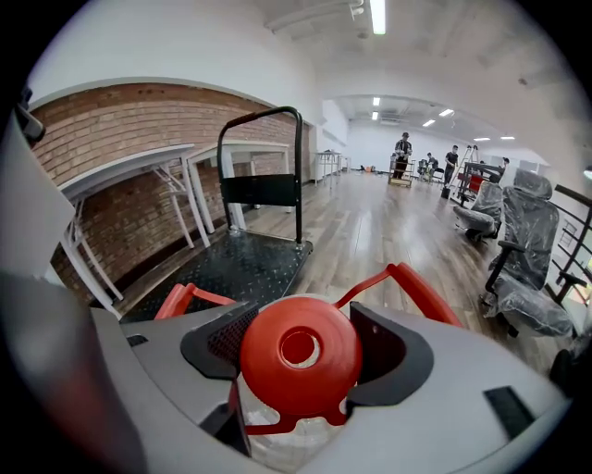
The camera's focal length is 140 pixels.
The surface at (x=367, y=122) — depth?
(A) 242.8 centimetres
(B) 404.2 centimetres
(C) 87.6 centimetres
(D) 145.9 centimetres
(B)
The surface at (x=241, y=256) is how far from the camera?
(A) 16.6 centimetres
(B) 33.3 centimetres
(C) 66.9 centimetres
(C)
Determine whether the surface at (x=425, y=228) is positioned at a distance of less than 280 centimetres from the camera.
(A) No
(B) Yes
(B)
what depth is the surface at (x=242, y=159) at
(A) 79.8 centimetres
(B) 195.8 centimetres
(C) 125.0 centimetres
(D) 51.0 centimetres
(C)
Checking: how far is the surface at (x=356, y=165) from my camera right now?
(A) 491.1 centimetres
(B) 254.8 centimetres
(A)
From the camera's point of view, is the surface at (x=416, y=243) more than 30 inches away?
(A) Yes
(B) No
(A)
